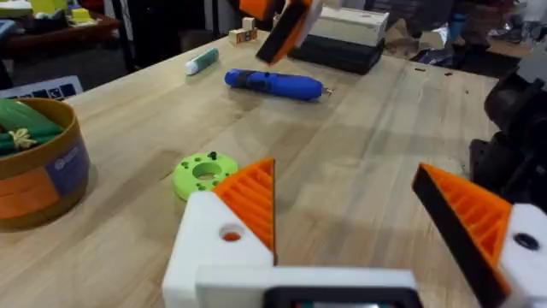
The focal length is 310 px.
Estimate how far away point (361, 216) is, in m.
0.390
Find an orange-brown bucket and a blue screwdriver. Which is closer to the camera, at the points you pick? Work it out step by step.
Orange-brown bucket: at (44, 174), depth ≈ 32.2 cm
Blue screwdriver: at (297, 86), depth ≈ 61.8 cm
Comparison: 32.2 < 61.8
Closer: orange-brown bucket
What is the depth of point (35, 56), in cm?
308.7
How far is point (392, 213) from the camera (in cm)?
39.6
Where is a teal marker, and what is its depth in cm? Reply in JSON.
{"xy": [208, 58], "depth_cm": 76.2}
